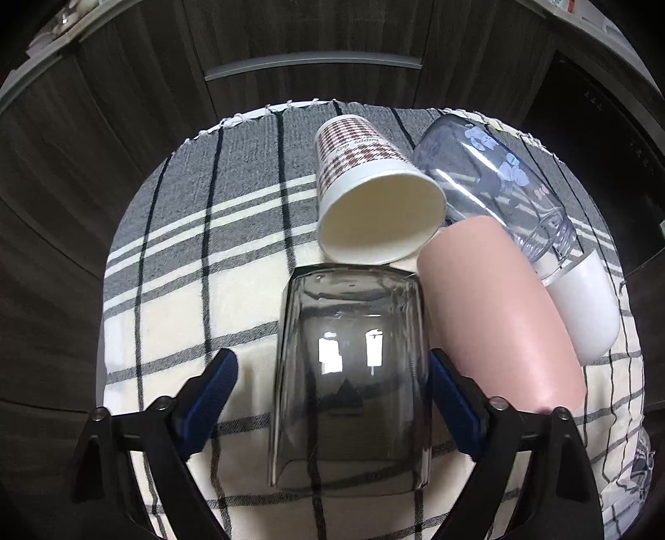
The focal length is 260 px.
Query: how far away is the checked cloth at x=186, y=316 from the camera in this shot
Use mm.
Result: 150 mm.
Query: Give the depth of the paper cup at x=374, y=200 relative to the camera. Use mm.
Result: 116 mm.
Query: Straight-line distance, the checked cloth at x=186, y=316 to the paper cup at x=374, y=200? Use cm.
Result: 13.6 cm.
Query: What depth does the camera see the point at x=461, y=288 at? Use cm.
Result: 10.0 cm.
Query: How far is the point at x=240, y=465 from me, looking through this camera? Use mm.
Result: 114 mm.
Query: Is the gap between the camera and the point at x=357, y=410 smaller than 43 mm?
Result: No.
